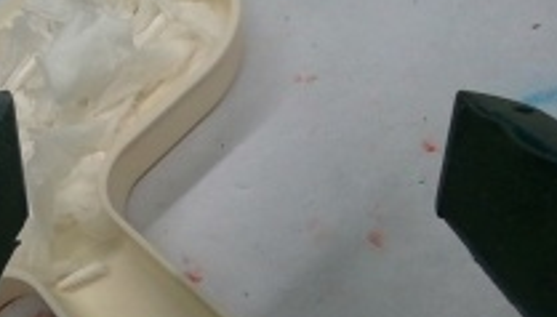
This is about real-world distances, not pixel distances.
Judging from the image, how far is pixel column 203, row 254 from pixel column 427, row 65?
around 8 cm
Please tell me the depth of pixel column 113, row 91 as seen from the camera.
around 15 cm
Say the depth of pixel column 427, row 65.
around 17 cm
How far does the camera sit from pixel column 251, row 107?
around 17 cm
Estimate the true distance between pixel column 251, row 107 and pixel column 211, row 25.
around 3 cm
